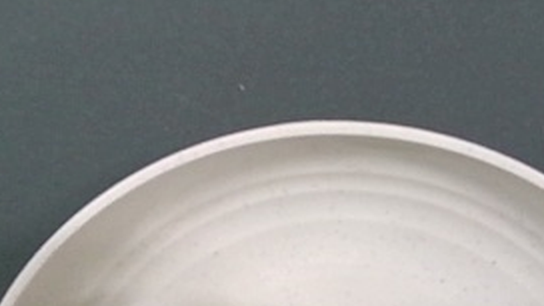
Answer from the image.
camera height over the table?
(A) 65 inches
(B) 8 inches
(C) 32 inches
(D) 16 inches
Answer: (B) 8 inches
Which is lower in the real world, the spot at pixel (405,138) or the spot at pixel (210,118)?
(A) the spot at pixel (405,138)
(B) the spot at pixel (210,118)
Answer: (B) the spot at pixel (210,118)
